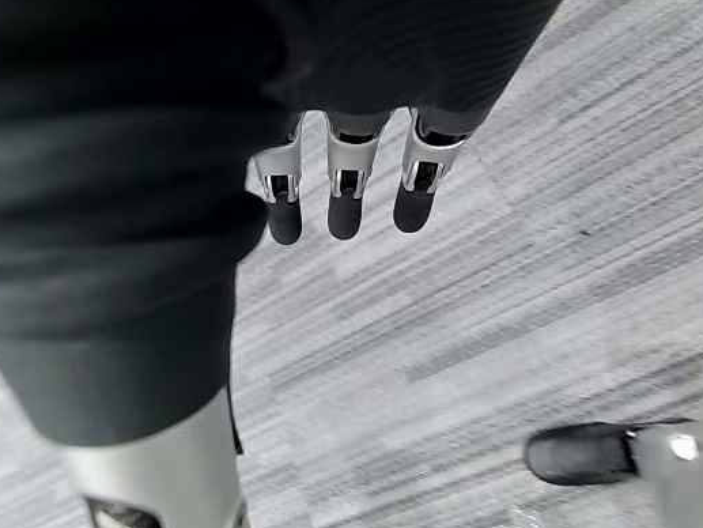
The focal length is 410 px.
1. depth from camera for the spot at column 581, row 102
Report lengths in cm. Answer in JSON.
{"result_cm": 57.7}
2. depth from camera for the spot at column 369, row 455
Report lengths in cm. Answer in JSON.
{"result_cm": 58.6}
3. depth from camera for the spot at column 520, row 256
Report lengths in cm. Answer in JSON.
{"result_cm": 56.3}
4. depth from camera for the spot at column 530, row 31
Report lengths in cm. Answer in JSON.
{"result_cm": 7.3}
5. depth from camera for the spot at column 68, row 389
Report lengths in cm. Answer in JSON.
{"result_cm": 4.8}
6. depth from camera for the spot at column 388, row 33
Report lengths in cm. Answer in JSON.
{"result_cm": 6.5}
